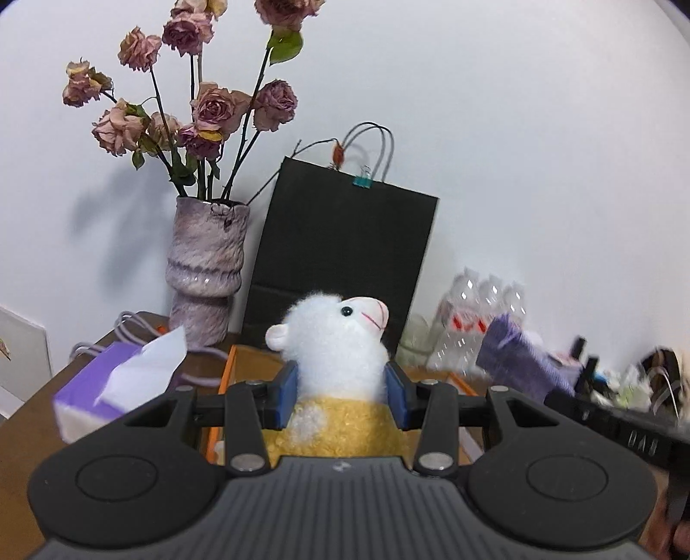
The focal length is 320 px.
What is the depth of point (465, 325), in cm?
59.1
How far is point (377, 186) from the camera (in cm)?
47.8
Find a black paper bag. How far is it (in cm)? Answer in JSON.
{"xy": [334, 236], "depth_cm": 48.1}
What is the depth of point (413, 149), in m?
0.555
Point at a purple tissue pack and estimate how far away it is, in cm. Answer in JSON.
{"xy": [80, 415], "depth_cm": 19.7}
